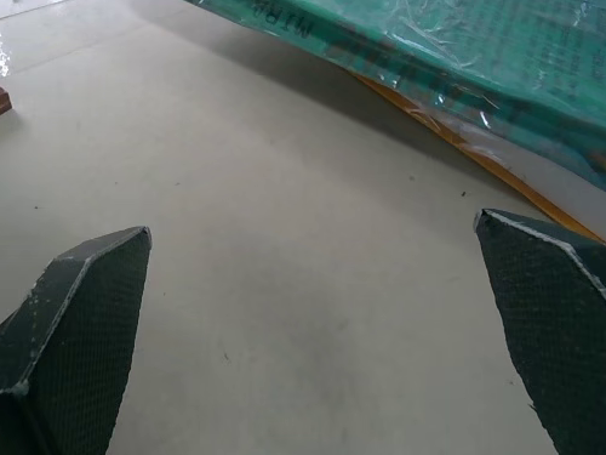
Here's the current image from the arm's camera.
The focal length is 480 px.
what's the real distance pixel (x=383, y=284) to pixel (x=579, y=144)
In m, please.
0.092
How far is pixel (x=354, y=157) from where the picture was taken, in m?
0.198
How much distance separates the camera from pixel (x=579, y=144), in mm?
180
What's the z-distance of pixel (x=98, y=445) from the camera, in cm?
7.2
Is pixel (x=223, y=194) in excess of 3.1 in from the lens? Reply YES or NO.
YES
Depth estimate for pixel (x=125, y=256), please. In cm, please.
8.5
